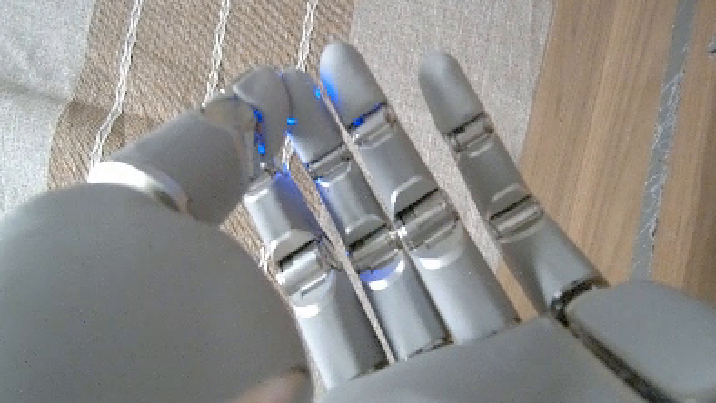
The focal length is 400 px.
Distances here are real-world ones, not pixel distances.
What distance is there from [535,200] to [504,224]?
0.011m

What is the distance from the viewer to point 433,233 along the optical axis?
0.113m

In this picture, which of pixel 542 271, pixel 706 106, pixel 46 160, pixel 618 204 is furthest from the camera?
pixel 46 160

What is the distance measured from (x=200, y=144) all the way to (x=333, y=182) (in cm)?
4.6

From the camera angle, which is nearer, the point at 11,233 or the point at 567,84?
the point at 11,233

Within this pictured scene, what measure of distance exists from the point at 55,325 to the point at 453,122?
0.361 ft

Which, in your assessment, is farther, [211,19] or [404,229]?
[211,19]

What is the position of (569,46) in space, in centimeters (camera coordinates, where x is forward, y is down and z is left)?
(44.5, -15.3, -23.1)

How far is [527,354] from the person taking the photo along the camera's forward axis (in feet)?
0.242

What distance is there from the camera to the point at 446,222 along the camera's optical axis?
0.373 ft

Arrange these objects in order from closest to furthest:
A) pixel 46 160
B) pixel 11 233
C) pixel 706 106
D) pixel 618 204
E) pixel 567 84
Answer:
pixel 11 233
pixel 706 106
pixel 618 204
pixel 567 84
pixel 46 160

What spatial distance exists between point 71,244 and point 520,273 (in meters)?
0.104

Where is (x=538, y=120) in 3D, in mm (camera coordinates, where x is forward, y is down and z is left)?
(475, -85, -213)

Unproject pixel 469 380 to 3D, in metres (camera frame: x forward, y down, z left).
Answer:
(0.075, 0.032, -0.022)

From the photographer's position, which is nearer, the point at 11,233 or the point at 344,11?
the point at 11,233

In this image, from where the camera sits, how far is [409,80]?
1.753 ft

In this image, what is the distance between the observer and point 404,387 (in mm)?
83

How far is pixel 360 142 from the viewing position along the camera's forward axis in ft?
0.400

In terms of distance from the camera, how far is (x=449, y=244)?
0.111 meters

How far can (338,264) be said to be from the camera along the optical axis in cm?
12.8

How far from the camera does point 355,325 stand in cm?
11.7

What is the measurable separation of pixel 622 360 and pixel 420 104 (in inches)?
19.35
